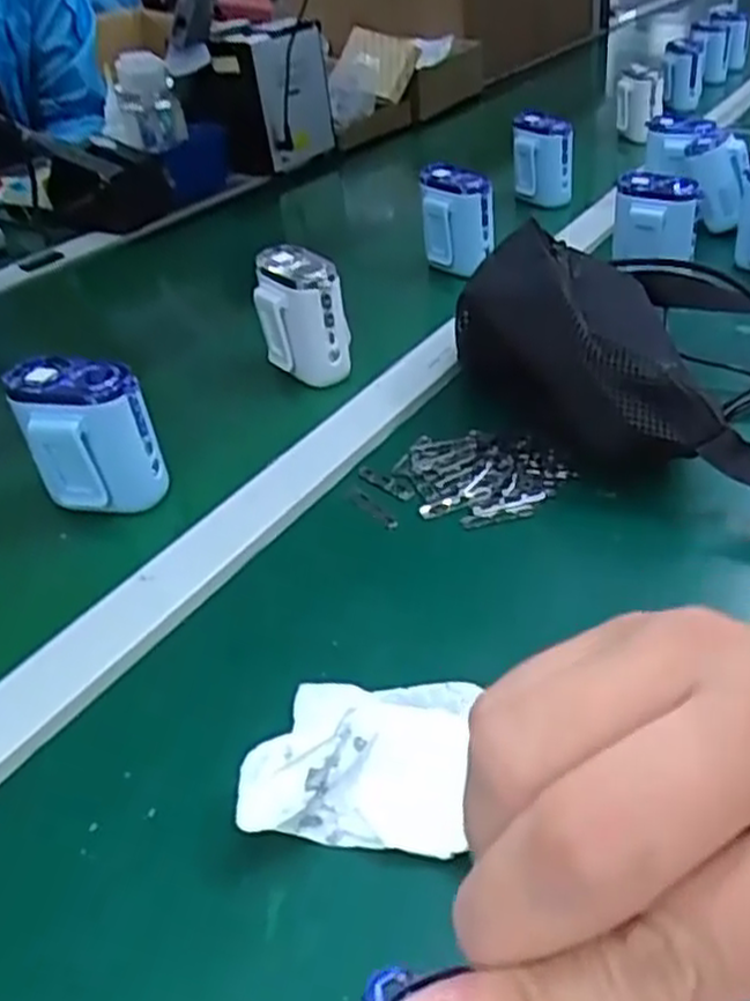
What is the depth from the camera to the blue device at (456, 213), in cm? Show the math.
Opposite edges: (454, 165), (463, 278)
Actual span across the view ~ 10.1 cm
Span in pixels = sqrt((463 - 454)**2 + (278 - 165)**2) = 113 px
Focal length ~ 840 px
Depth = focal length * actual span / span in pixels = 840 * 10.1 / 113 = 75.1 cm
